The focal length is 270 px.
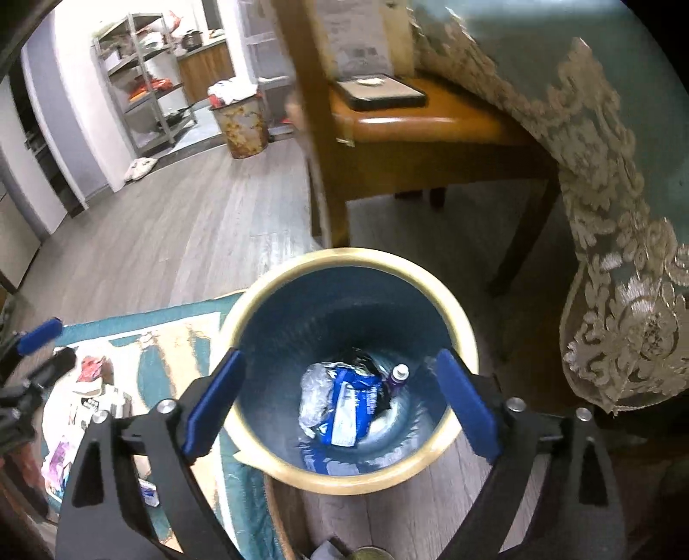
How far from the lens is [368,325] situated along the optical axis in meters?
0.39

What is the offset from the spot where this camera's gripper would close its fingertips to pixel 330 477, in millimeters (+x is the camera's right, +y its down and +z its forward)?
(-10, 124, 44)

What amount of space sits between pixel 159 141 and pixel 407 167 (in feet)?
7.03

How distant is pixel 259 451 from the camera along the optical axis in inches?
7.31

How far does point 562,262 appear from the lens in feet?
1.86

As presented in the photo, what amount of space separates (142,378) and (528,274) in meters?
0.82

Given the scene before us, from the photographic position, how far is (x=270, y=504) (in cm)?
20.7

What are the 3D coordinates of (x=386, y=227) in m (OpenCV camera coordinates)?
(0.120, -0.149, 0.702)

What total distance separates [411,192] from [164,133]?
198.0cm

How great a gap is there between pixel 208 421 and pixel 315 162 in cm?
21.7

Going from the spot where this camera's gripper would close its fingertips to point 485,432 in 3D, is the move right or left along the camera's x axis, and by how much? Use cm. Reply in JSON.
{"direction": "right", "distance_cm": 4.3}

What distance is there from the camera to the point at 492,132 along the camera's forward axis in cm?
19.3

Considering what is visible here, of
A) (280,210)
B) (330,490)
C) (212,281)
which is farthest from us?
(280,210)

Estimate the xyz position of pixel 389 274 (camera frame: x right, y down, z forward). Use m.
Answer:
(0.054, -0.008, 0.299)

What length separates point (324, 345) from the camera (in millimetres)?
420

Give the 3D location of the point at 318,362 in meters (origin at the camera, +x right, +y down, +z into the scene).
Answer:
(-0.039, 0.138, 0.438)

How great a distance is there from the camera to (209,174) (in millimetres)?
1051

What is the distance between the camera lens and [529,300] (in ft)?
1.71

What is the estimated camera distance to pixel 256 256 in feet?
2.26

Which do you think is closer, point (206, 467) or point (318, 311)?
point (206, 467)

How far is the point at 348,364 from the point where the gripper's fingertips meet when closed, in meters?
0.31

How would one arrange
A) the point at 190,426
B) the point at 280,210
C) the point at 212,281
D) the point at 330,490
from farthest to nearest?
the point at 280,210 → the point at 212,281 → the point at 330,490 → the point at 190,426

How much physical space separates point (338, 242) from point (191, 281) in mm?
551

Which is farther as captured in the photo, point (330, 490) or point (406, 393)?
point (406, 393)

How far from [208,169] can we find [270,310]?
1126 mm

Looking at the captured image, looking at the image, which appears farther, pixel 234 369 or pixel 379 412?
pixel 379 412

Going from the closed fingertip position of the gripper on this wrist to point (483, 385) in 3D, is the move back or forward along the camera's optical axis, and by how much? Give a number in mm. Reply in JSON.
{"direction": "back", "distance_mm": 52}
